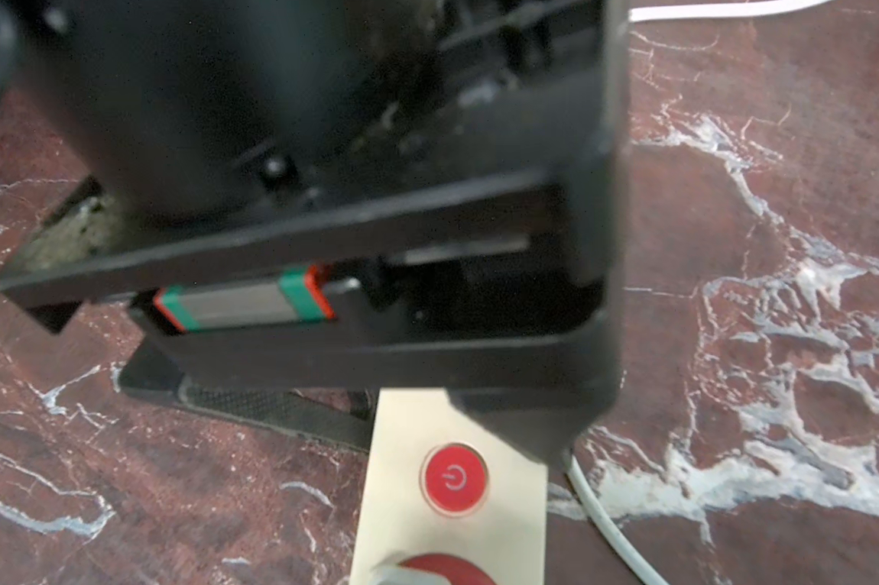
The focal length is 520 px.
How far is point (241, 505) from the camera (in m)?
0.162
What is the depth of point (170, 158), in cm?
6.2
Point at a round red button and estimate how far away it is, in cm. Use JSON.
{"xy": [452, 479], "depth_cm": 12.2}
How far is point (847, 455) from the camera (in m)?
0.161
